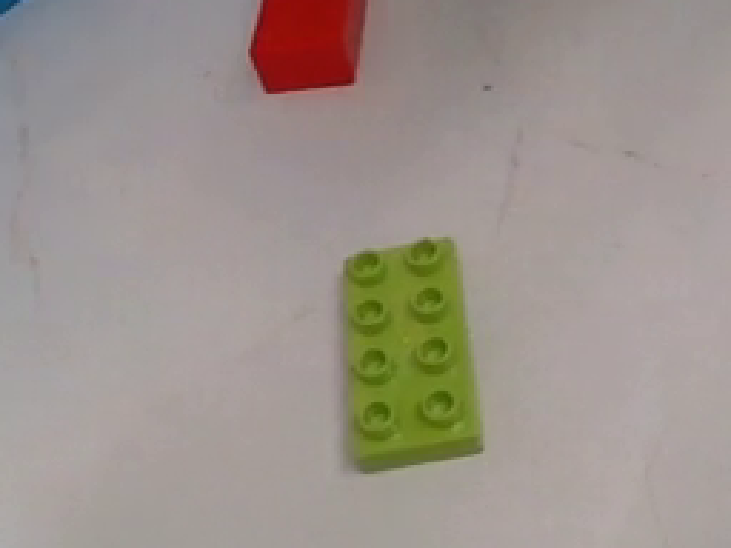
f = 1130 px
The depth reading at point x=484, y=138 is 13.5 in.
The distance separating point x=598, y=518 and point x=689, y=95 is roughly 5.5 in.
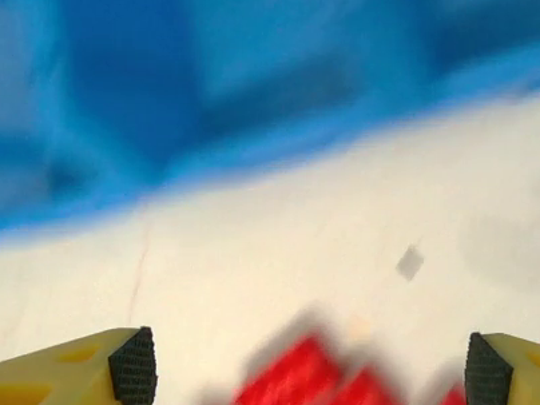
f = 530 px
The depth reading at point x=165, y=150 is 11.7 in.
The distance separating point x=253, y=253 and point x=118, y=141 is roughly 4.3 in.
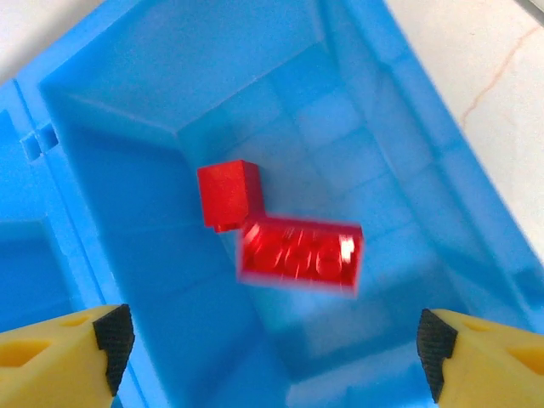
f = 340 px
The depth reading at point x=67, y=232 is 5.8 in.
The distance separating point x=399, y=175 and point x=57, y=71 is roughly 7.4 in.
